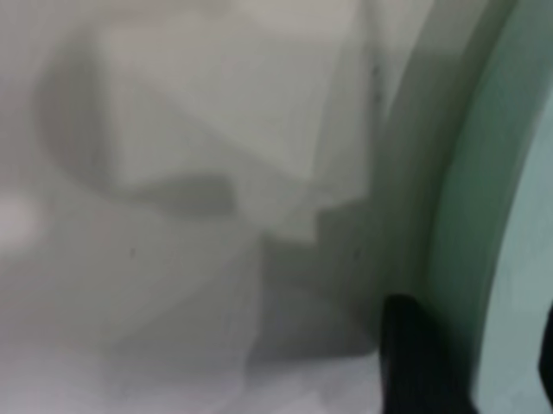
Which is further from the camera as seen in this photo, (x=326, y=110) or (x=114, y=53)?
(x=326, y=110)

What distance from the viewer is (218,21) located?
93 millimetres

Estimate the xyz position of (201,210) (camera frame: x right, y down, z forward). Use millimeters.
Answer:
(-16, -1, 102)

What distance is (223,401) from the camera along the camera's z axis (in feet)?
0.392

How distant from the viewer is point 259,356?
12.1cm

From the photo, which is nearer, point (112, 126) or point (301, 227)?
point (112, 126)

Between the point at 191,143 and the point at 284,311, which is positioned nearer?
the point at 191,143

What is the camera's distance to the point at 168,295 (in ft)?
0.340

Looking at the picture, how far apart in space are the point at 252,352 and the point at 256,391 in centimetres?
1.1

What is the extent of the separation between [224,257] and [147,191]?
0.022 meters

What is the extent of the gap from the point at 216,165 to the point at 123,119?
0.020m

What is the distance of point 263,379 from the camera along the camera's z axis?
0.124 m

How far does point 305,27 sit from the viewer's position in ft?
0.337

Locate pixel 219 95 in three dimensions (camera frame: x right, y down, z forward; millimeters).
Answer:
(-11, -22, 97)

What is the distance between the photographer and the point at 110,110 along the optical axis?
8.8 cm

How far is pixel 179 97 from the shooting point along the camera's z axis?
9.3cm

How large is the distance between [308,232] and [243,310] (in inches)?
0.88

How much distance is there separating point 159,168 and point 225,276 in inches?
1.10

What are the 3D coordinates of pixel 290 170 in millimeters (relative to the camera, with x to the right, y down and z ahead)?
(2, -9, 111)

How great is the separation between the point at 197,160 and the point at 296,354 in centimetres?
5.6

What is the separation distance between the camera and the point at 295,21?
0.101 metres
